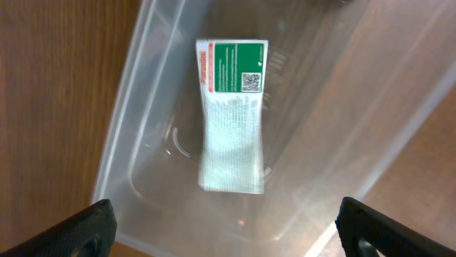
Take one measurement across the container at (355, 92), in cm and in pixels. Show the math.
Physical span ~ 28.5 cm
Edge pixels: (109, 128), (417, 128)
Span in the image = 417 - 109 = 308 px
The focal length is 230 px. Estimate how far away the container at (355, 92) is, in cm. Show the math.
Distance from the camera = focal length * physical span / span in the image = 230 * 28.5 / 308 = 21.3 cm
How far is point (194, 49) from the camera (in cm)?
19.5
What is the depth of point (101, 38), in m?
0.197
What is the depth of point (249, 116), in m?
0.175
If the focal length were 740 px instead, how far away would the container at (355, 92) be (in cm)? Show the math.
Distance from the camera = focal length * physical span / span in the image = 740 * 28.5 / 308 = 68.5 cm
